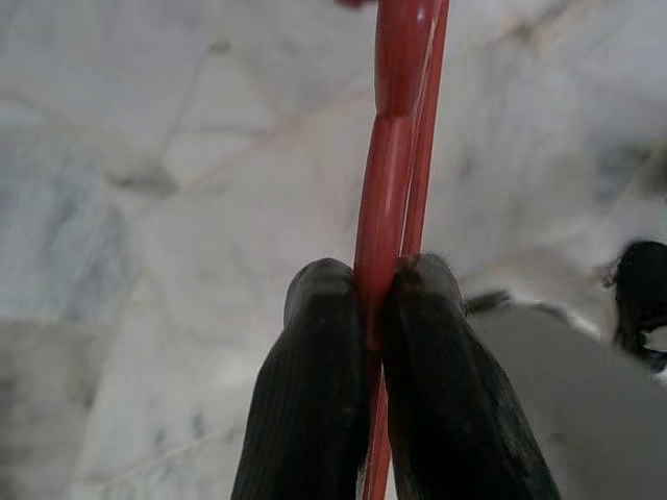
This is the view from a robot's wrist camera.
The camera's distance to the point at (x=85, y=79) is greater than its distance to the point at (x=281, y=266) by 0.118 meters.
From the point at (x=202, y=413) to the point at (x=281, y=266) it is 0.277 meters.
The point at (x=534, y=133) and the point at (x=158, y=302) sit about 0.636 meters from each other.
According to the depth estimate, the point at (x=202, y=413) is 0.690 meters from the camera.
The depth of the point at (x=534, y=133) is 0.616 meters.
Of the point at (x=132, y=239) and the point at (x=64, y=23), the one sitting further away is the point at (x=64, y=23).
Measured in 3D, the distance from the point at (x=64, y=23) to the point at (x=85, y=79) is 0.142 meters.
